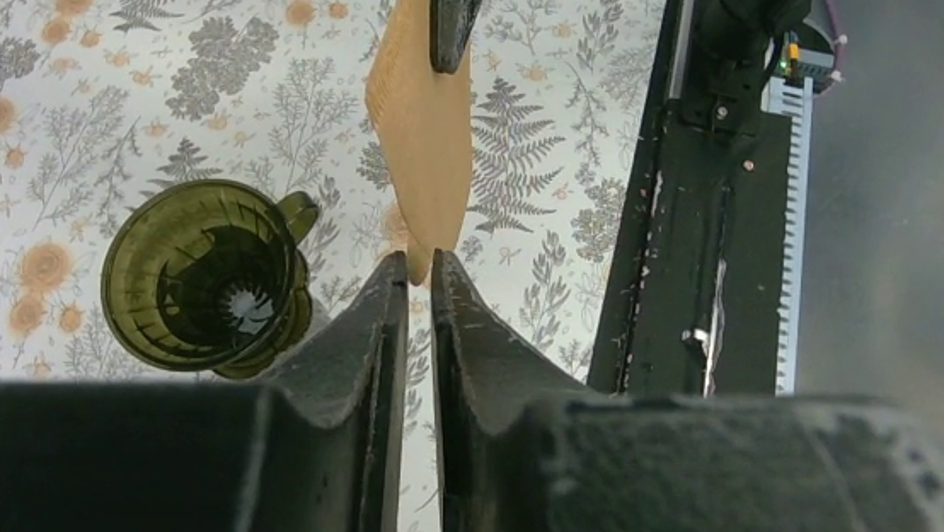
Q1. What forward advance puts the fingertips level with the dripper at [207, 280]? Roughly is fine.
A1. 0.14m.

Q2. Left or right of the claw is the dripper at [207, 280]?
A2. Left.

